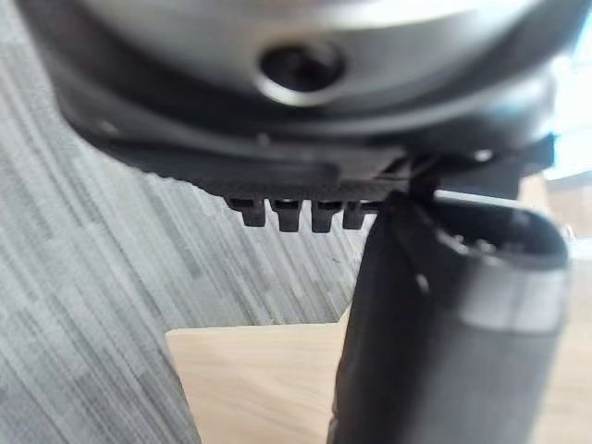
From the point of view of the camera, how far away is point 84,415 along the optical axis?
0.524 metres

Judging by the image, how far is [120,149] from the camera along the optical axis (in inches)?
2.14

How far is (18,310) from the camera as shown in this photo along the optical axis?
1.572 feet

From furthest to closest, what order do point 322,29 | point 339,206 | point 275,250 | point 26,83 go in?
point 275,250 → point 26,83 → point 339,206 → point 322,29

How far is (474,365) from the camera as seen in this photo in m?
0.045

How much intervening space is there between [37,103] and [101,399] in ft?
1.983

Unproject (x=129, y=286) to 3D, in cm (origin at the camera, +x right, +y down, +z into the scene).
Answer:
(-40.0, 11.1, 62.2)

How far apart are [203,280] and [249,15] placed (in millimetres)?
792

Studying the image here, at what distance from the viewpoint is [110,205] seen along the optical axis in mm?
614

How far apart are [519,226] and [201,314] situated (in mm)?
793

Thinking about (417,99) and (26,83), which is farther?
(26,83)

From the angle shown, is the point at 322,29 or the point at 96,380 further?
the point at 96,380

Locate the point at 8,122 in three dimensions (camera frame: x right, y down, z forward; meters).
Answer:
(-0.560, -0.215, 0.502)

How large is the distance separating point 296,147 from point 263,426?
670mm

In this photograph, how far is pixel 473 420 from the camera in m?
0.046

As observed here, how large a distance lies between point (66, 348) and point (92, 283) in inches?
4.96

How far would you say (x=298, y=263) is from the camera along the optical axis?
106.4 centimetres

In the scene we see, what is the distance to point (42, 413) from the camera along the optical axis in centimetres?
47.7

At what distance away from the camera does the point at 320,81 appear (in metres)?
0.044

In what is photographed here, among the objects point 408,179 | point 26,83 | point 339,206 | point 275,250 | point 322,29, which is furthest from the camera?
point 275,250

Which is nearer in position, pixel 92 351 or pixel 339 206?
pixel 339 206

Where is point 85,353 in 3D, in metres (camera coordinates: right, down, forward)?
(-0.437, 0.229, 0.540)

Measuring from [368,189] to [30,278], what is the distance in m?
0.678
